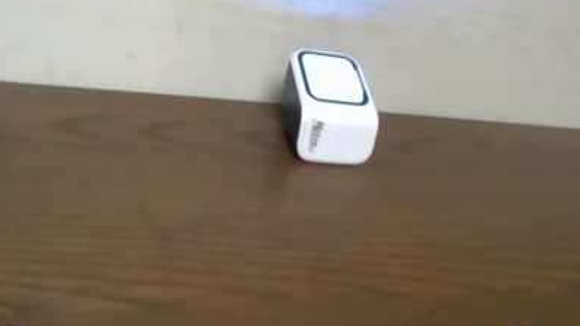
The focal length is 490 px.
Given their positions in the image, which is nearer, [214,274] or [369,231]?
[214,274]

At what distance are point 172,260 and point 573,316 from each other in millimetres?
325

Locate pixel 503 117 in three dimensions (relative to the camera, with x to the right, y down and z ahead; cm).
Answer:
(32.5, -6.9, 76.9)

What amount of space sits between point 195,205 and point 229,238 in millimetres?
50

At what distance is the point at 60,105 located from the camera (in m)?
0.52

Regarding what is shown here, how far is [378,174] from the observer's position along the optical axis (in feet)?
1.78

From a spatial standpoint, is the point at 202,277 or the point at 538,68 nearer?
the point at 202,277

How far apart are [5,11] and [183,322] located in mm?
403

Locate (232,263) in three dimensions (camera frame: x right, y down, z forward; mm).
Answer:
(-44, 77, 363)

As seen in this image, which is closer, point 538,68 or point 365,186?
point 365,186

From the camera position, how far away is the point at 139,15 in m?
0.54

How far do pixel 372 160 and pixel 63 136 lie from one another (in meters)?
0.34

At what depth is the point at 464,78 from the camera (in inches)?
28.00

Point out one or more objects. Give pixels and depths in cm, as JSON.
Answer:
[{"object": "scanner", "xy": [332, 106], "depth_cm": 50.7}]

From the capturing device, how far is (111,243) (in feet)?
1.16

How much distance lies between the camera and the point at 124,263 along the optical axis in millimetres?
338

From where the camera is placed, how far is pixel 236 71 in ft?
2.00

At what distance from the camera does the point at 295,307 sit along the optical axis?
339 millimetres
